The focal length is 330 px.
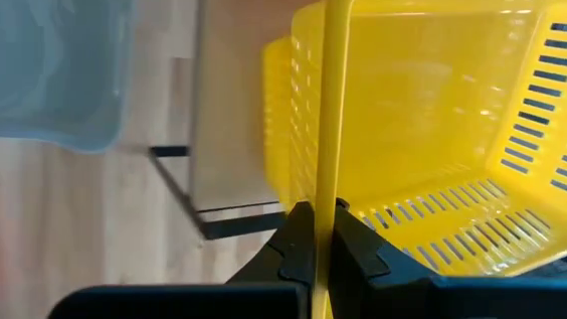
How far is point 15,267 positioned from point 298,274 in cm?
34.5

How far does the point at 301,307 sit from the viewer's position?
0.113 ft

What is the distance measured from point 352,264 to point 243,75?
15.2 centimetres

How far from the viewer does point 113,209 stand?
1.062 ft

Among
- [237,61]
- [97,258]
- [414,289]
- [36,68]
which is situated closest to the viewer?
[414,289]

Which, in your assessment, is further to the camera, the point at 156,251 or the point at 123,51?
the point at 156,251

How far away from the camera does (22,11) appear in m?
0.245

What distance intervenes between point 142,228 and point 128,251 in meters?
0.027

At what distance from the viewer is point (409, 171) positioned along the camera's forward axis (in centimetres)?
21.4

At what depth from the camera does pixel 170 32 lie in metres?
0.306

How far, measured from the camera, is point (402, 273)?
0.062 metres

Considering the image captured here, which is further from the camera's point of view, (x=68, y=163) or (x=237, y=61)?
(x=68, y=163)

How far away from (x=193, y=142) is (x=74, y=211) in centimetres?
18.9

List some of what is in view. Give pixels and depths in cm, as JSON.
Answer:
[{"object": "shelf", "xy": [229, 129], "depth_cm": 20.2}]

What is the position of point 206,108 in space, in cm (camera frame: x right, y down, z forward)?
(-4.5, -3.0, 19.2)

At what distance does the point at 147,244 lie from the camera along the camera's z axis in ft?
1.159

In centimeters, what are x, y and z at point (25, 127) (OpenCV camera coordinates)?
(-21.0, -2.6, 26.2)

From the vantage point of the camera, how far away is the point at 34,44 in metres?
0.254
